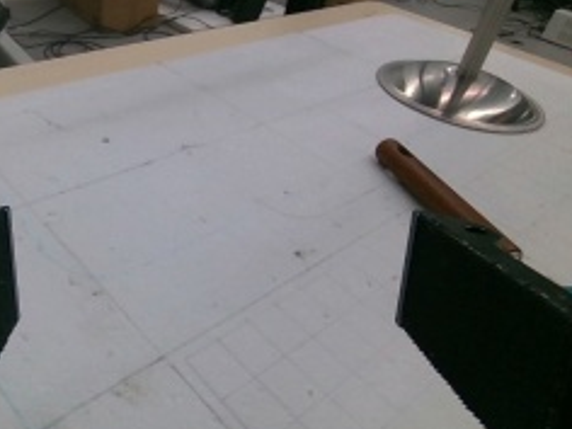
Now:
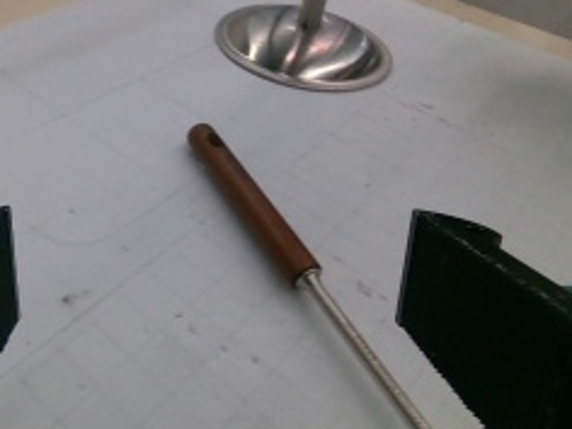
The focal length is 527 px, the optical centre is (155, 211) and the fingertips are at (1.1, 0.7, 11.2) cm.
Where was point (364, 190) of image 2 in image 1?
[539, 209]
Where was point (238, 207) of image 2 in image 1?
[432, 205]
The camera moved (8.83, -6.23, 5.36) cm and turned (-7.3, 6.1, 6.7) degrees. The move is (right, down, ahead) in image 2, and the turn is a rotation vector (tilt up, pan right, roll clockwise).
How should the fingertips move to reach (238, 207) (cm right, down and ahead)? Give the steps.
Match in image 1: (432, 205)
Lens distortion: small
Corrected for the turn = (432, 205) rotated by (7.3, -6.1, -6.7) degrees = (361, 111)
Shift in x = 361 - 238 = 123 px
Pixels from centre = 361 - 155 = 206 px
Depth = (focal length * move right - pixels from centre * move ahead) / shift = (527 * 8.83 - 206 * 5.36) / 123 = (4653.41 - 1104.16) / 123 = 3549.25 / 123 = 28.9 cm
Right of the camera = (x - centre x) * depth / focal length = (238 - 155) * 28.9 / 527 = 4.6 cm
Down from the camera = (y - centre y) * depth / focal length = (207 - 211) * 28.9 / 527 = -0.2 cm
Offset = (right, down, depth) - fingertips = (4.6, -0.2, 28.9) - (1.1, 0.7, 11.2) = (3.5, -0.9, 17.7) cm
Would closing now pinch that exact spot? no
